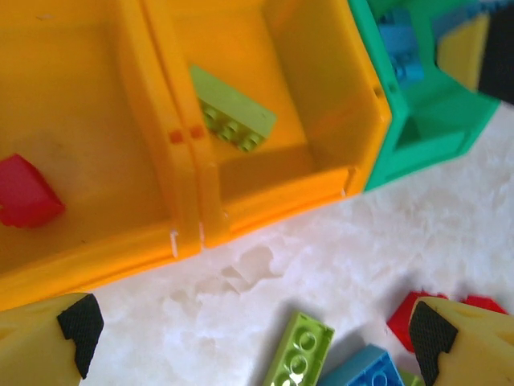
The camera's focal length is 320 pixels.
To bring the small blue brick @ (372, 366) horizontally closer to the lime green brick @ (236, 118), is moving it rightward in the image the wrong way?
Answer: yes
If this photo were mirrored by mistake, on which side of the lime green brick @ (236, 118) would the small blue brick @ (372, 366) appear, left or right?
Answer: left
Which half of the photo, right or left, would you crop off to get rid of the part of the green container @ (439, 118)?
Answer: right
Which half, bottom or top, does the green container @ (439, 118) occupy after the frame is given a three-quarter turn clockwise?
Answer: top
